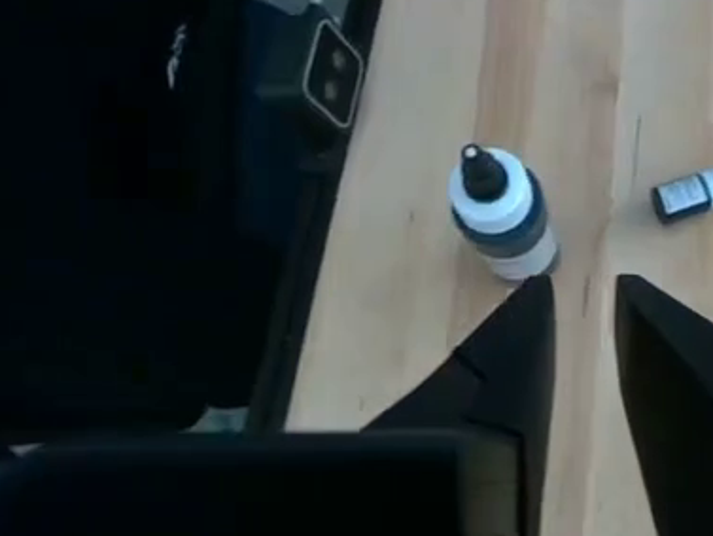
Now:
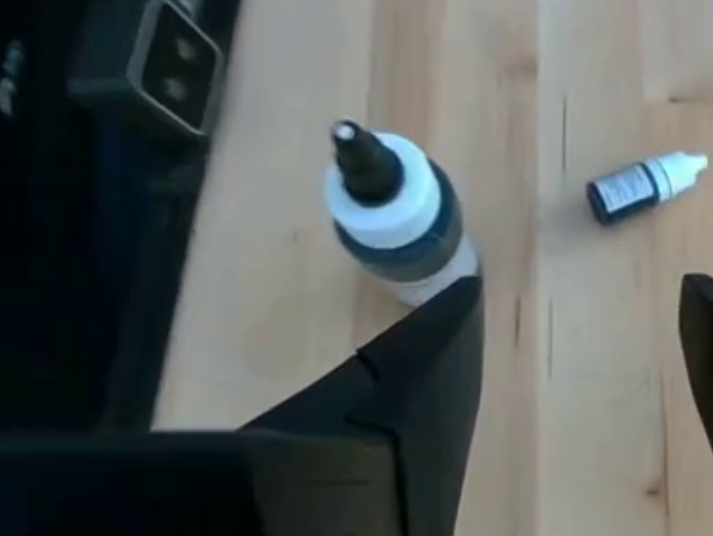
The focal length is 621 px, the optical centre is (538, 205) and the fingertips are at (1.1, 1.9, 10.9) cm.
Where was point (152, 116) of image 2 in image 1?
[314, 114]
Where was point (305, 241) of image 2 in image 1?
[420, 220]
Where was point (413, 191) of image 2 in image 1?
[513, 192]
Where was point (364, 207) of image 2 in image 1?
[476, 202]
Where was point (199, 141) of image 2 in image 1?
[344, 132]
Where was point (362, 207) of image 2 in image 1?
[474, 202]
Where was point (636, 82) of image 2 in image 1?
[703, 102]
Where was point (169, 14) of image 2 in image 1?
[327, 32]
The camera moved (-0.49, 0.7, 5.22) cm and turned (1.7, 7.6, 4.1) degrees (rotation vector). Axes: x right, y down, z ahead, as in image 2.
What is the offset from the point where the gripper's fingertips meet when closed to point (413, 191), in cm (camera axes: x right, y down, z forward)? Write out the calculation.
In image 1: (513, 192)
Lens distortion: small
Corrected for the turn = (513, 192) rotated by (-1.7, -7.6, -4.1) degrees = (429, 215)
Parallax in y = 215 - 191 = 24 px
Pixels from centre = 215 - 205 = 10 px
Depth = (focal length · move down - pixels from centre · move ahead) / parallax = (621 · 0.7 - 10 · 5.22) / 24 = (434.7 - 52.2) / 24 = 382.5 / 24 = 15.9 cm
Right of the camera = (x - centre x) · depth / focal length = (413 - 538) · 15.9 / 621 = -3.2 cm
Down from the camera = (y - centre y) · depth / focal length = (191 - 205) · 15.9 / 621 = -0.4 cm
Offset = (right, down, depth) - fingertips = (-3.2, -0.4, 15.9) - (1.1, 1.9, 10.9) = (-4.3, -2.3, 5.0) cm
Is that point where the fingertips would close? no
